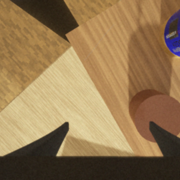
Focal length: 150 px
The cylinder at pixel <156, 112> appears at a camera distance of 15.2 centimeters.
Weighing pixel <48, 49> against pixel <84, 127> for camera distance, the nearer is pixel <84, 127>.
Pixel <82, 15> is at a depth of 107.2 centimeters.
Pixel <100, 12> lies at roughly 105.6 centimeters from the camera.
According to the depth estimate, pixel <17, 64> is 117.3 centimeters from the camera.
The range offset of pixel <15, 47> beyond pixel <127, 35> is 97.3 centimeters.
